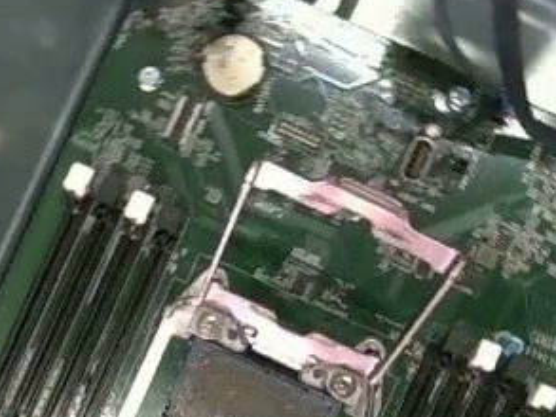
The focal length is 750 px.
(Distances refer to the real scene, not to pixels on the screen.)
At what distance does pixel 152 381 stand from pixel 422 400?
88 mm

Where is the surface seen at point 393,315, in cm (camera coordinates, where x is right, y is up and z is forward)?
(3.8, -3.5, 24.6)

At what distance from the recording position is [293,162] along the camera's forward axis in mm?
250

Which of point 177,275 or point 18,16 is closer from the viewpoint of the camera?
point 18,16

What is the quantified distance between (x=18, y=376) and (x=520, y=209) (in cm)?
17.4

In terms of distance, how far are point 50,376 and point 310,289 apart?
90mm

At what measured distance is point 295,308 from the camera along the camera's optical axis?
245 mm

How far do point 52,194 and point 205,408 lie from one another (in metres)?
0.086

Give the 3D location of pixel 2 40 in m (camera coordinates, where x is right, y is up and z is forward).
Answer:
(-0.066, 0.040, 0.180)

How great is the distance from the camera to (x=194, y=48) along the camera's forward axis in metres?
0.251

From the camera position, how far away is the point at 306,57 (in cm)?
25.3

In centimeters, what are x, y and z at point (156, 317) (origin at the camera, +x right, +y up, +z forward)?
(-4.0, -3.6, 24.3)

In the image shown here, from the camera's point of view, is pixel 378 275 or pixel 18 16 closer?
pixel 18 16

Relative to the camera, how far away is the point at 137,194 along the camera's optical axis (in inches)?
9.02

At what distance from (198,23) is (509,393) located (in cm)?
15.6

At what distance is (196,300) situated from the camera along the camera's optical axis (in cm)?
24.1

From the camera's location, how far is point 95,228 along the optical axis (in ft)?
0.786

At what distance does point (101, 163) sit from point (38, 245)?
3.4cm

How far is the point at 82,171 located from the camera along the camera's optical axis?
0.229 meters

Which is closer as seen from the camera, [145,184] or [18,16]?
[18,16]

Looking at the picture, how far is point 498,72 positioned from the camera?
0.870 ft
